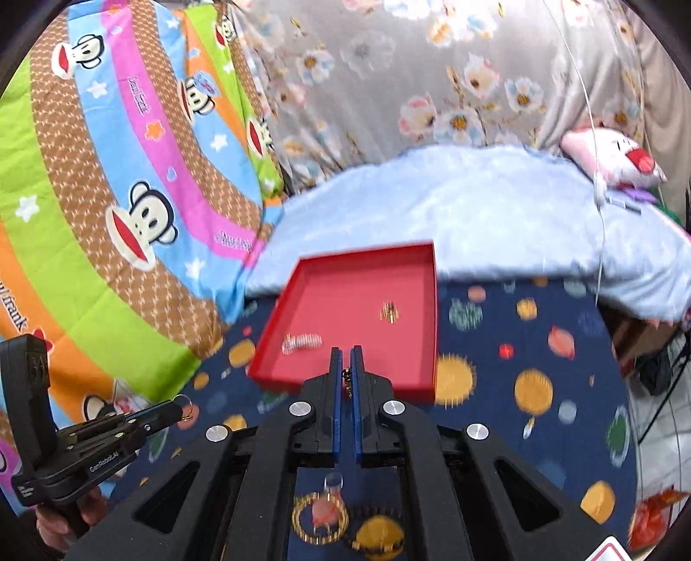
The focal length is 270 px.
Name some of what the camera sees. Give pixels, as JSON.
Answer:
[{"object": "gold bangle", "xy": [320, 518]}, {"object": "gold chain", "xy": [346, 380]}]

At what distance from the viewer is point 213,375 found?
0.412 metres

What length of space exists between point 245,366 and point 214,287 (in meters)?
0.216

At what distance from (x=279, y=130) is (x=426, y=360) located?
114.2cm

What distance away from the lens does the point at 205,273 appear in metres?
0.571

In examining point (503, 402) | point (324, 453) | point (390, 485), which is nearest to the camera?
point (324, 453)

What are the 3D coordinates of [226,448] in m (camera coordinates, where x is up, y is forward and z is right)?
(-0.043, 0.058, -0.033)

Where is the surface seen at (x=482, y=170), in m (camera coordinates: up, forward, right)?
(0.421, 0.782, 0.471)

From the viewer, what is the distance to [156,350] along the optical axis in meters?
0.394

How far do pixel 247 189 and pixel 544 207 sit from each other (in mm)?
852

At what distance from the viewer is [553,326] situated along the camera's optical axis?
0.290 metres

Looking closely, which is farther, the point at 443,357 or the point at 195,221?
the point at 195,221

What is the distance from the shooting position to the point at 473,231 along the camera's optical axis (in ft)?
1.600

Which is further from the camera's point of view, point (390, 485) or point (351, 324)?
point (351, 324)

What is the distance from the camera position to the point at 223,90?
716 millimetres

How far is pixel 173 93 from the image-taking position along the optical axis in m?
0.532

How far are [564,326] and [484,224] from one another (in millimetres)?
287

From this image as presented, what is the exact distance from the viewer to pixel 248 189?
0.778m
